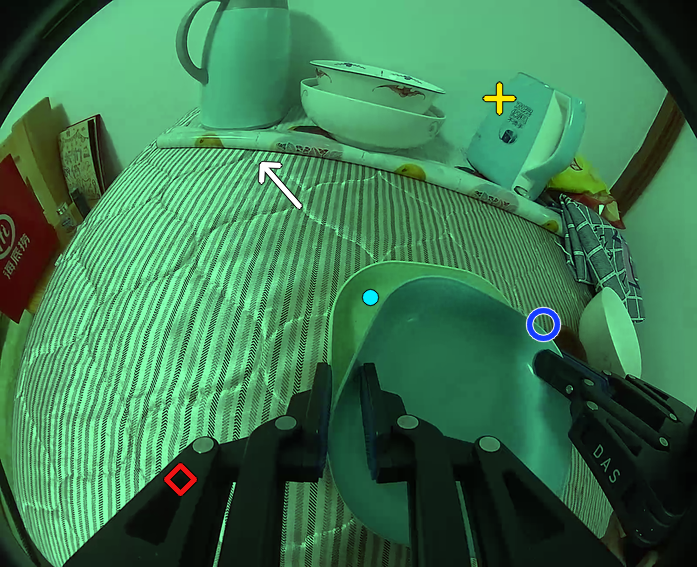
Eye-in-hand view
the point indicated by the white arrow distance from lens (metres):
0.258
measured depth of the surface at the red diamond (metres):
0.051
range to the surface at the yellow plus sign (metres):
0.268
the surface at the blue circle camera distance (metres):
0.223
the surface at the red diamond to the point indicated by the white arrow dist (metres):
0.291
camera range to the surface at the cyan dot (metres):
0.166
